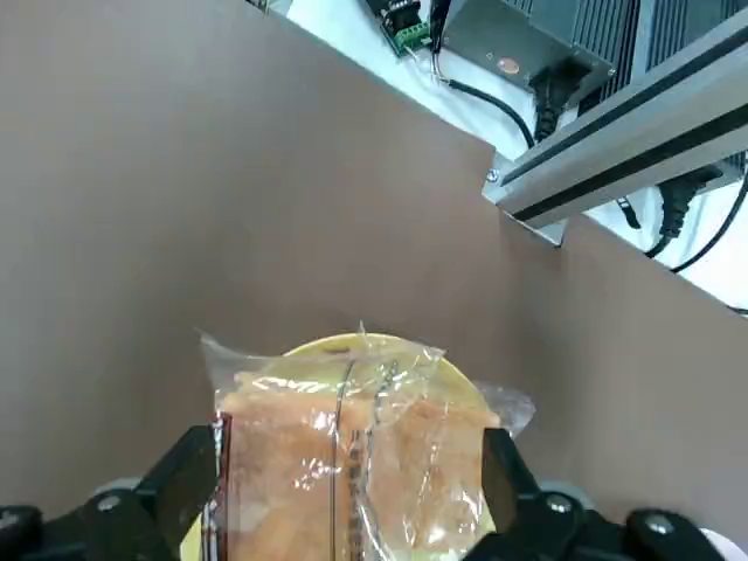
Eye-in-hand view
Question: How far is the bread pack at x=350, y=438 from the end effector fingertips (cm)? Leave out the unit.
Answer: 2.6

